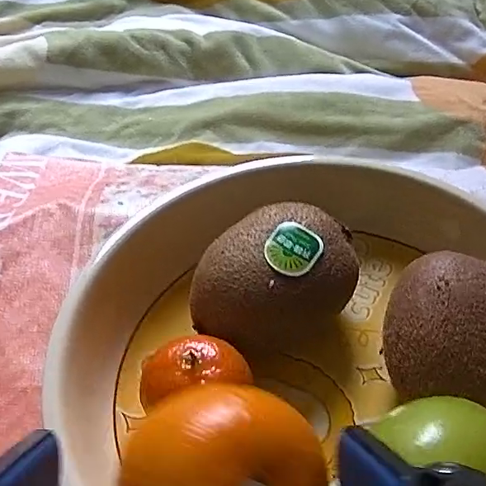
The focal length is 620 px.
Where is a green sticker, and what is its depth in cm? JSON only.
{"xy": [292, 247], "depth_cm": 20.9}
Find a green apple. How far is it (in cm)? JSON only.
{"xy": [430, 430], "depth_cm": 15.8}
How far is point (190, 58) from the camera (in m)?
0.673
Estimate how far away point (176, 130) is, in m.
0.618
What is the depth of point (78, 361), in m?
0.206
